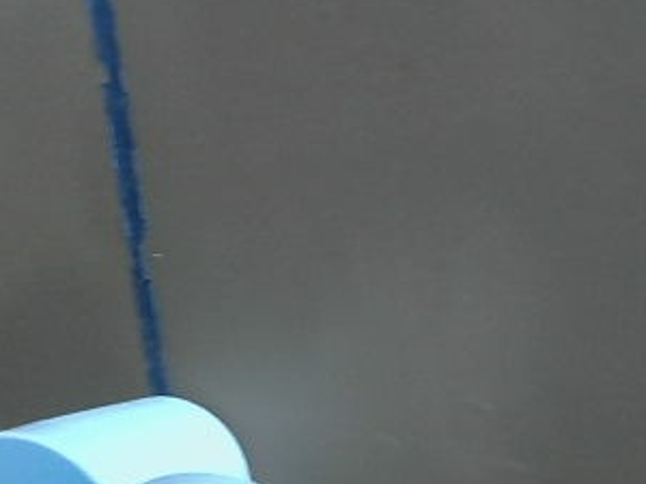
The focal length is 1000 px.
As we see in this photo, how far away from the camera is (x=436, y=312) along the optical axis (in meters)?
0.298

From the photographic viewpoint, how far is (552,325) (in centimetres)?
28.6

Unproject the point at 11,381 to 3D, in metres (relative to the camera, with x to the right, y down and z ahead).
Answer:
(-0.112, 0.051, 0.356)

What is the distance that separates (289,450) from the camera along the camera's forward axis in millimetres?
320

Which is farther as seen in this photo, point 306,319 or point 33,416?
point 33,416

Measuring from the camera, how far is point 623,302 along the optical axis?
10.95 inches

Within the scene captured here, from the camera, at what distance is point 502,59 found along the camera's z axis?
11.11 inches

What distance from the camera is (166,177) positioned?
1.067 feet

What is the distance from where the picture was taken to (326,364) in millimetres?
312

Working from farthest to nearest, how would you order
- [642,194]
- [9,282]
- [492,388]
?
[9,282] > [492,388] > [642,194]

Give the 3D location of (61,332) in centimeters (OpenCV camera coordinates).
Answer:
(-9.2, 3.2, 34.6)

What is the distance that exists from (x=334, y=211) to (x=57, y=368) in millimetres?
120

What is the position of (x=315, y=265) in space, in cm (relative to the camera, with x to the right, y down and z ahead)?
(-0.2, 0.7, 31.0)

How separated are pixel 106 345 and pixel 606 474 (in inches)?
6.52

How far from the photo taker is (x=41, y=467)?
283 millimetres

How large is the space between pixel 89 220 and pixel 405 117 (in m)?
0.117

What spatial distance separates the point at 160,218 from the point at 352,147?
71mm

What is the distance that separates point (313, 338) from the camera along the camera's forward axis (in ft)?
1.027

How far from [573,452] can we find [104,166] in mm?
174

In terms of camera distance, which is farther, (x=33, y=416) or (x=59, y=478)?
(x=33, y=416)

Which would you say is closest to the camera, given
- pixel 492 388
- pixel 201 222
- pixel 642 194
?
pixel 642 194

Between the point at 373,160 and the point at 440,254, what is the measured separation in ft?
0.113

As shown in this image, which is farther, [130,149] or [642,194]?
[130,149]
